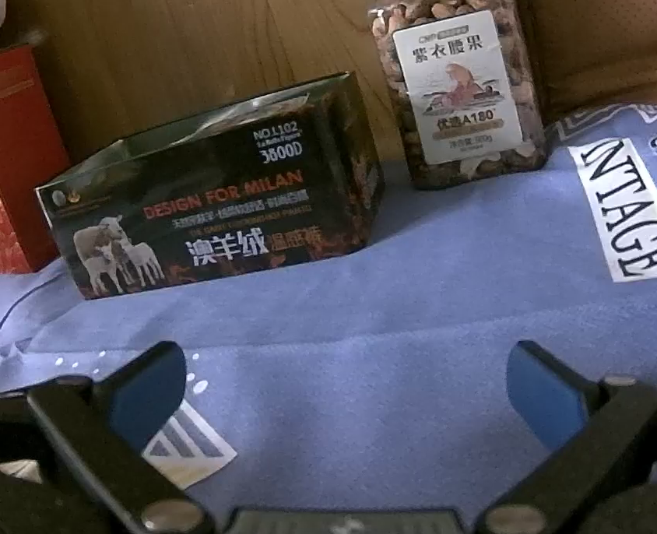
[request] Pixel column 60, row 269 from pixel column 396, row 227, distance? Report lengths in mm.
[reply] approx 268 millimeters
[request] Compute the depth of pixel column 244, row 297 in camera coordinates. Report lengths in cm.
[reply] Roughly 30 centimeters from the viewpoint.
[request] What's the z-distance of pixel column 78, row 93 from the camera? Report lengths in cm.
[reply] It's 51 centimeters away.
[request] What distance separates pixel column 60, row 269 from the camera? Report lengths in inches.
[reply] 17 inches or so.
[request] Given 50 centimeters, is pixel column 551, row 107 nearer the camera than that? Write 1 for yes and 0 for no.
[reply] 1
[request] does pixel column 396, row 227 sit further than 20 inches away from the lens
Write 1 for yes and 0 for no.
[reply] 0
